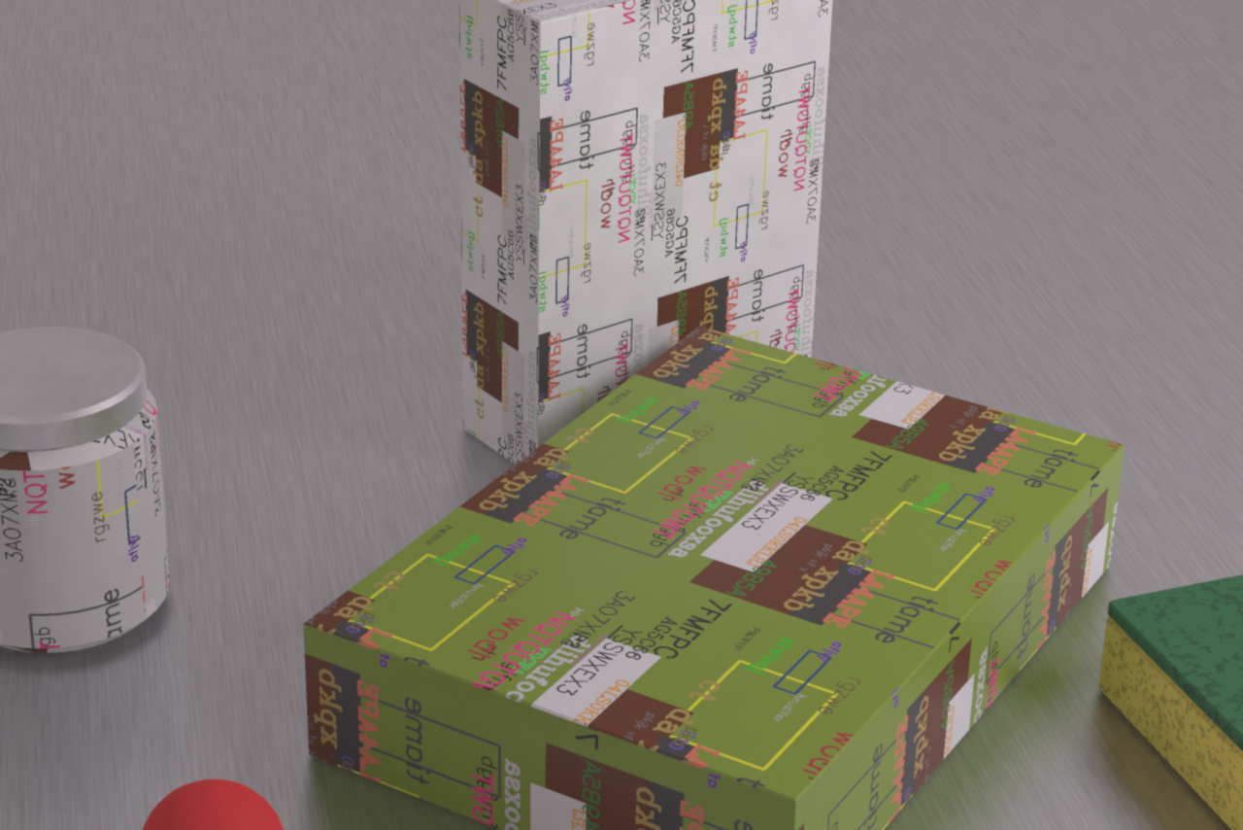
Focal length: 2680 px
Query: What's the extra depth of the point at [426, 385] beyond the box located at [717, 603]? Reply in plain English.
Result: Along the optical axis, the point at [426, 385] is offset behind the box located at [717, 603] by 0.28 m.
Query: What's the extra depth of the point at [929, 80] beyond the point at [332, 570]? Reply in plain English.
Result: Along the optical axis, the point at [929, 80] is offset behind the point at [332, 570] by 0.52 m.
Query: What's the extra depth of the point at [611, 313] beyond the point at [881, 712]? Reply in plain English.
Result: Along the optical axis, the point at [611, 313] is offset behind the point at [881, 712] by 0.24 m.
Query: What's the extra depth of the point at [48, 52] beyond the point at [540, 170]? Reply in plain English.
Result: Along the optical axis, the point at [48, 52] is offset behind the point at [540, 170] by 0.53 m.
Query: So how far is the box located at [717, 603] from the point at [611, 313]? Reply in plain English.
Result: Going straight from the box located at [717, 603] to the point at [611, 313] covers 0.22 m.
